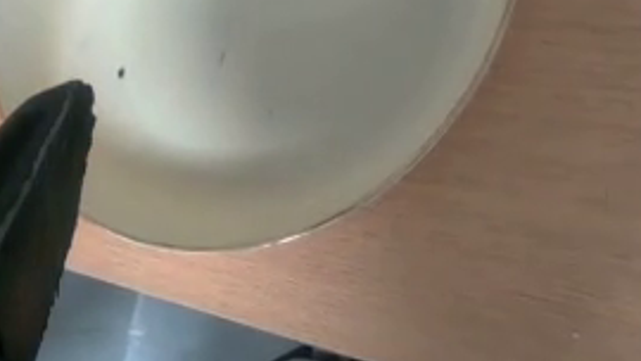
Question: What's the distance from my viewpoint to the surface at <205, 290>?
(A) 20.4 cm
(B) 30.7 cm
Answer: (A)

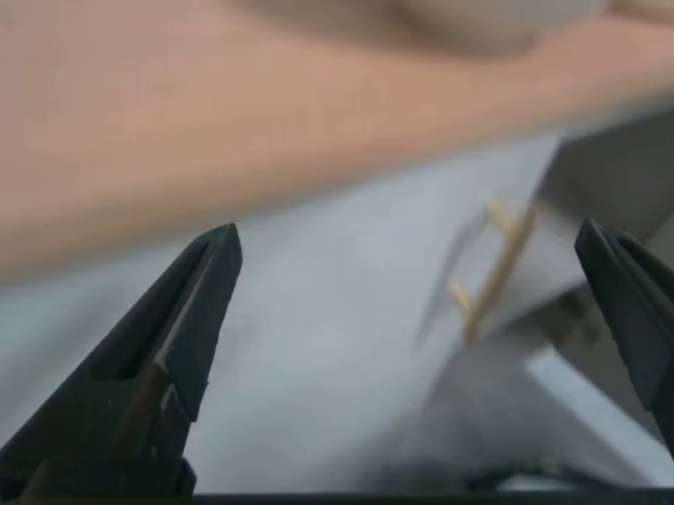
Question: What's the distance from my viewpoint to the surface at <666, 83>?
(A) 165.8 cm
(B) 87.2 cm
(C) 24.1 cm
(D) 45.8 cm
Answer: (C)

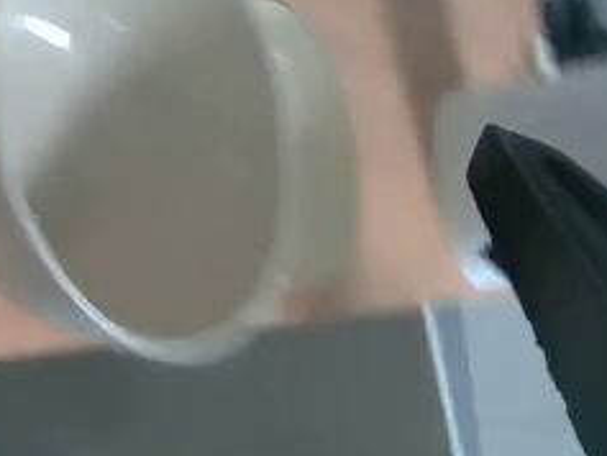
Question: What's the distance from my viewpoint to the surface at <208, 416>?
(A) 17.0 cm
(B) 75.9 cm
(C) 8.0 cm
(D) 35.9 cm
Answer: (B)

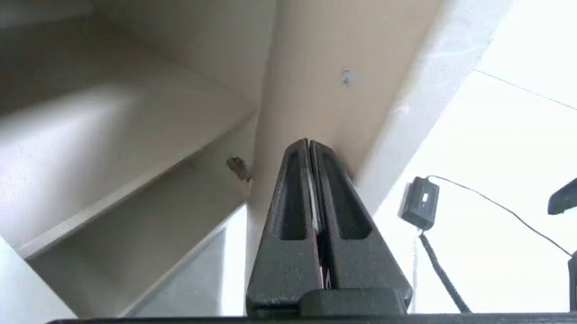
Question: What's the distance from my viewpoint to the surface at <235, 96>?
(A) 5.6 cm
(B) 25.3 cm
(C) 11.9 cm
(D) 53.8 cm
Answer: (D)

